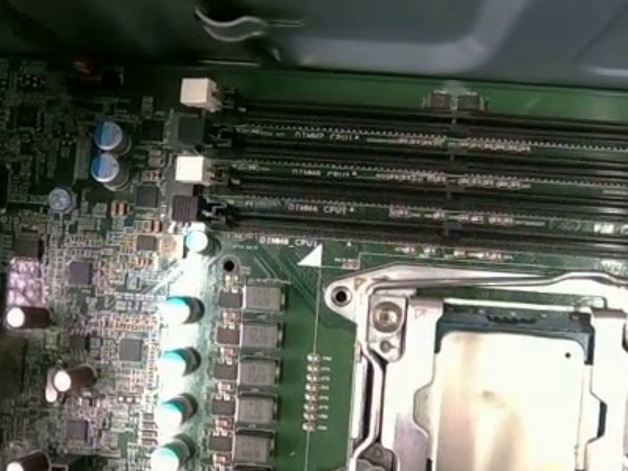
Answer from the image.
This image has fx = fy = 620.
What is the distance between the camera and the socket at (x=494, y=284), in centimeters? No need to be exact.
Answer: 17 centimeters
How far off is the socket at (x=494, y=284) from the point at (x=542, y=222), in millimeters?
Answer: 22 millimeters
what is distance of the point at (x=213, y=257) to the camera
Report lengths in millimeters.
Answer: 177 millimeters
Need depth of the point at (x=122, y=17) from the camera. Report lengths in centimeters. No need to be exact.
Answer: 16 centimeters
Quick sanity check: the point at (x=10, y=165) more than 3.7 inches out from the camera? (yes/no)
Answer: yes
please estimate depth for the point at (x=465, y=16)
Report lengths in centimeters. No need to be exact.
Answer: 15 centimeters
